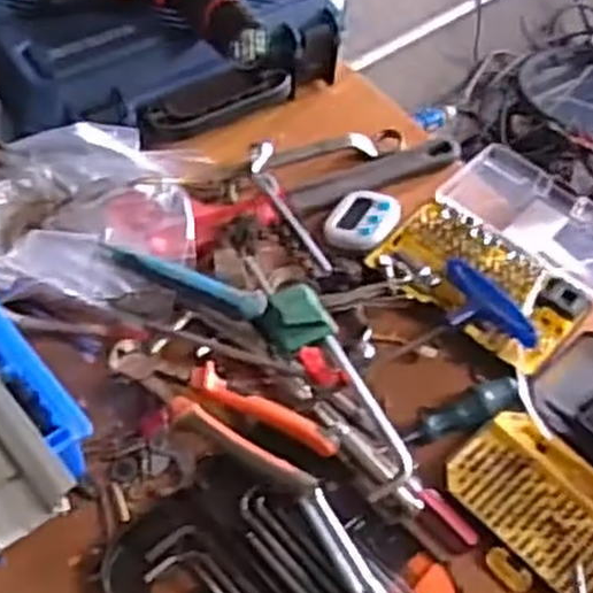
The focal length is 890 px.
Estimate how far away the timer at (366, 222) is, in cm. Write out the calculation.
Opposite edges: (323, 222), (399, 222)
Physical size ≈ 7.4 cm
Apparent size = 399 - 323 = 76 px
Distance = focal length · physical size / apparent size = 890 · 7.4 / 76 = 86.7 cm
